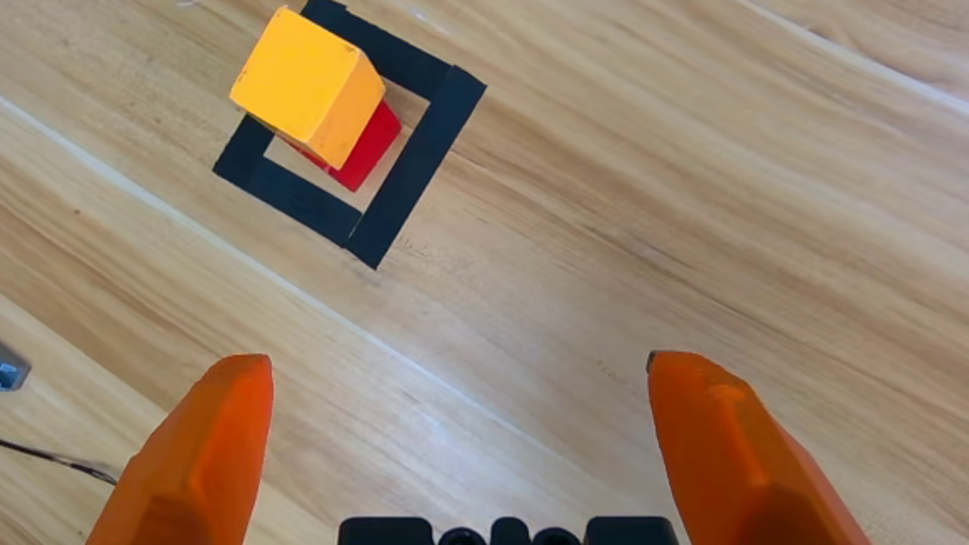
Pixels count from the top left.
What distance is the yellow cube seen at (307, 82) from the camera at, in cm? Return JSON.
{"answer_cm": 24.0}
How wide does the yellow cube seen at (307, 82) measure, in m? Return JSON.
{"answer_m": 0.050}
